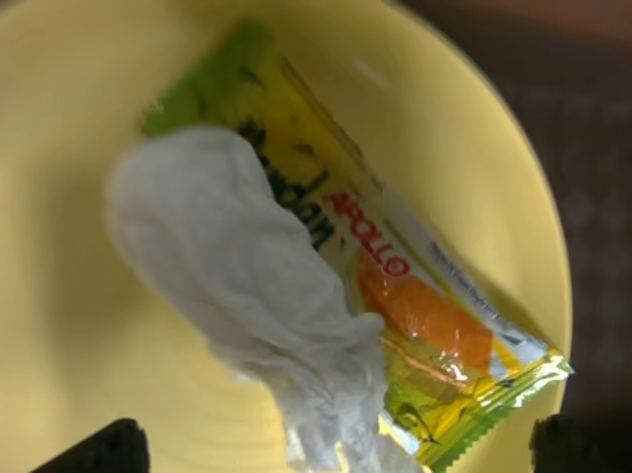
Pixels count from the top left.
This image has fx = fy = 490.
Question: Horizontal and vertical move so the jaws point at the plate at (18, 344)? Round it.
Answer: left by 3 inches / up by 0 inches

